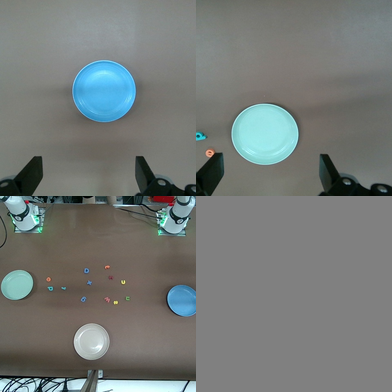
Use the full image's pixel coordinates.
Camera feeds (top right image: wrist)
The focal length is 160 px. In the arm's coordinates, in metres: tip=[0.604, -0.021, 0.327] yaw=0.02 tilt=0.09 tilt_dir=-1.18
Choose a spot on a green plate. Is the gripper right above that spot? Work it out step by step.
Green plate: pixel (265, 134)
Spot straight below the gripper: (275, 95)
Gap right in the picture ~ -0.033 m
Gap up in the picture ~ -0.121 m
Picture right, in the arm's axes = (cos(yaw), sin(yaw)) = (cos(0.02), sin(0.02)) = (1.000, 0.020)
Picture up, in the arm's axes = (-sin(yaw), cos(yaw)) = (-0.020, 1.000)
Move = gap right * picture right + gap up * picture up = -0.033 * (1.000, 0.020) + (-0.121) * (-0.020, 1.000) = (-0.031, -0.122) m
New position = tip + move = (0.604, -0.021) + (-0.031, -0.122) = (0.573, -0.143) m
Distance to move = sqrt((-0.031)**2 + (-0.122)**2) = 0.126 m
Lined up (within 0.02 m)? 0.126 >= 0.02, so no
